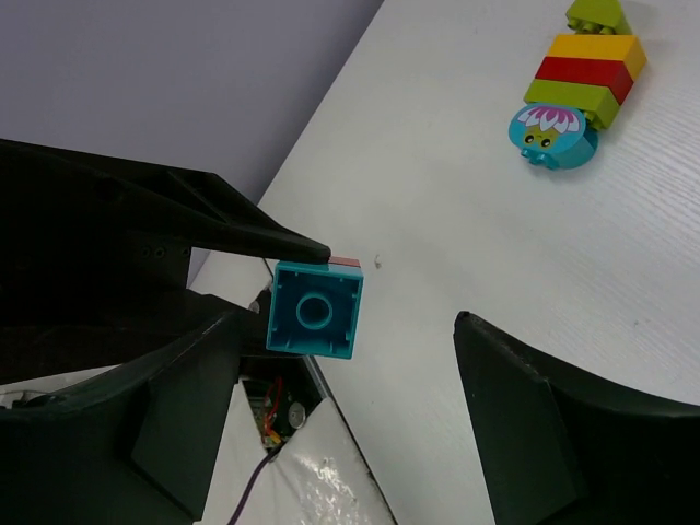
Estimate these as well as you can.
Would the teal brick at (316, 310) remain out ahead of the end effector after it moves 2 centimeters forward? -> No
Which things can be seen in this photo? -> Black gripper parts, colourful toy bricks, a white table, and some electronics with wires.
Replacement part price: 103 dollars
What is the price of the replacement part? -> 103 dollars
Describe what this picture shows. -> A black gripper holds a teal toy brick near a white table, where a row of colourful bricks ends in a piece with a face and a flower-like pattern.
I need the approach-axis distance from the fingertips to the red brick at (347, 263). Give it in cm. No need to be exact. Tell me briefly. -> 3 centimeters more.
